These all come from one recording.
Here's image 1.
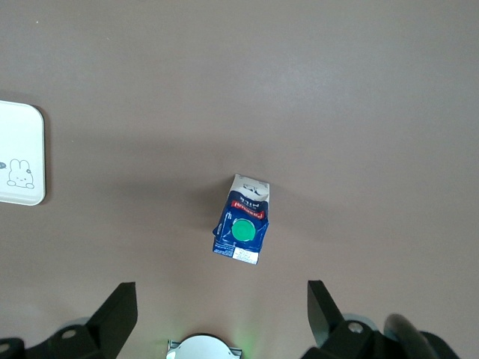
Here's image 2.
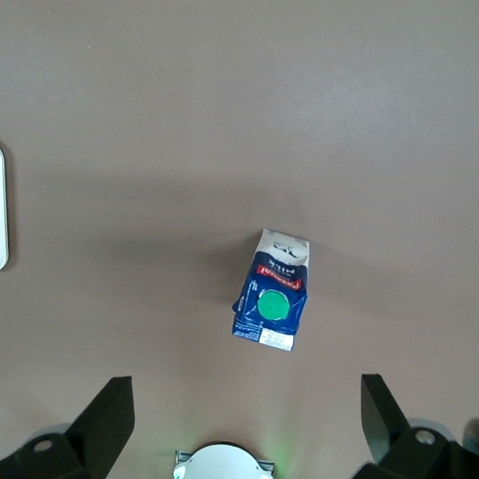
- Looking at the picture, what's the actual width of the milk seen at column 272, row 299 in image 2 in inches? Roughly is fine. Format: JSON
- {"value_in": 3}
